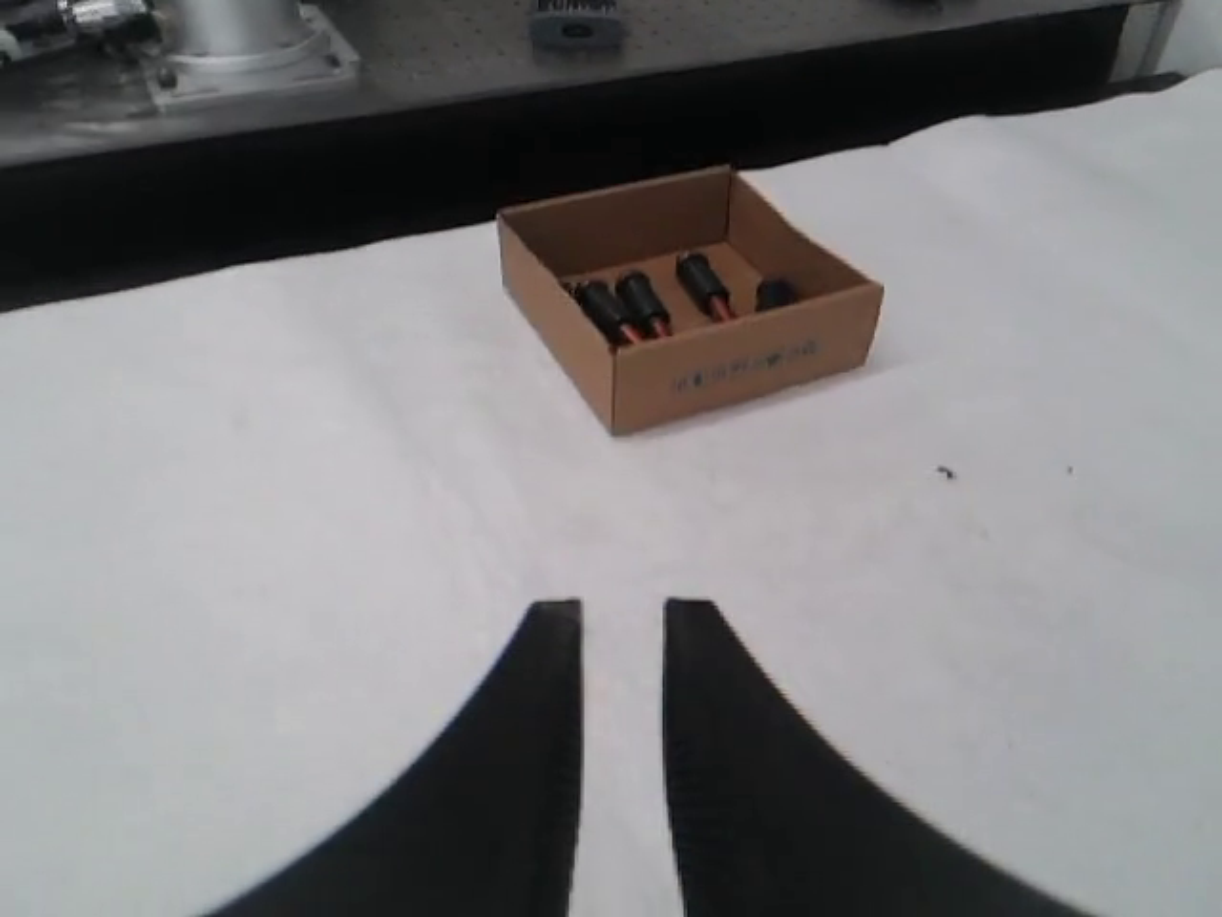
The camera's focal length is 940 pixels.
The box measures 166 mm across.
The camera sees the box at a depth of 448 mm.
